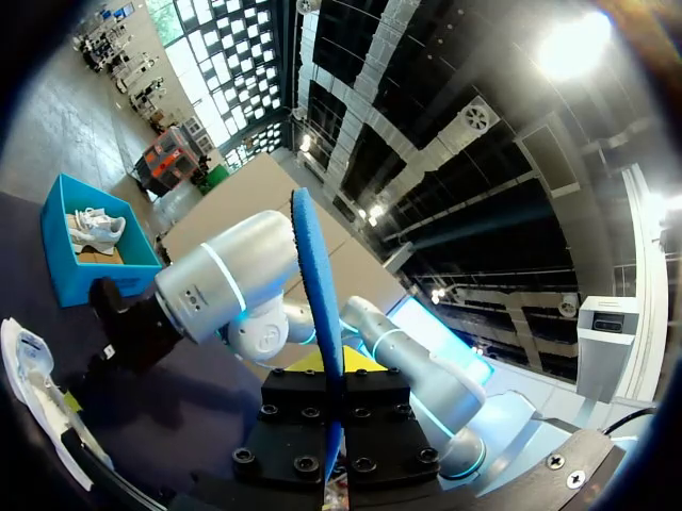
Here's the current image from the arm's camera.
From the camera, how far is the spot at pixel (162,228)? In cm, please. Estimated at 263 centimetres.
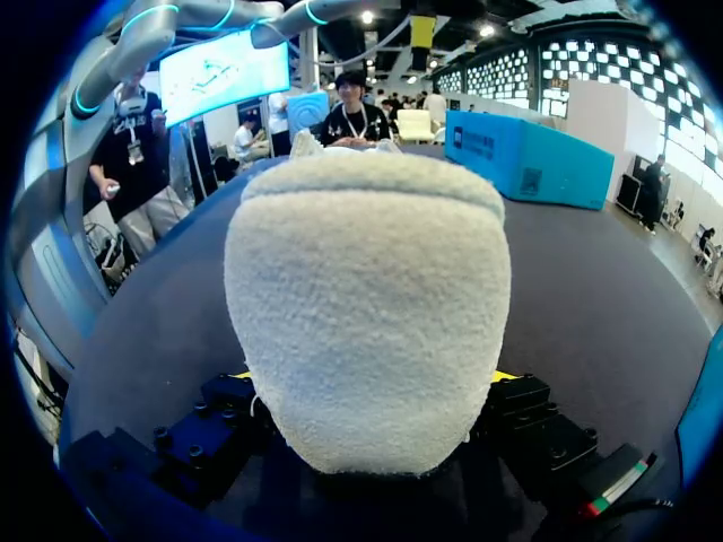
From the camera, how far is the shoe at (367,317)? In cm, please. Estimated at 5 centimetres.
